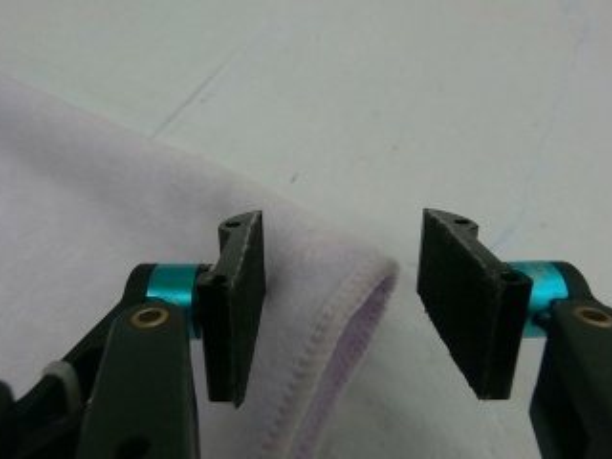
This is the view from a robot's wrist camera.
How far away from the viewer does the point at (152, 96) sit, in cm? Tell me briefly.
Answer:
The estimated depth of the point at (152, 96) from the camera is 17.1cm.
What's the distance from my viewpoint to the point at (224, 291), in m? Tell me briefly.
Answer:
Relative to the camera, the point at (224, 291) sits at a depth of 0.071m.
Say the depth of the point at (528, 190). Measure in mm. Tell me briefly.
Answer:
The camera sees the point at (528, 190) at a depth of 146mm.
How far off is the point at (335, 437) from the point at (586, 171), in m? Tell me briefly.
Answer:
The estimated distance from the point at (335, 437) to the point at (586, 171) is 0.126m.
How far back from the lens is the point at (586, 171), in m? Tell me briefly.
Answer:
Looking through the camera, the point at (586, 171) is about 0.150m away.
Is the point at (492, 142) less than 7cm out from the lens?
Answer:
Nope.
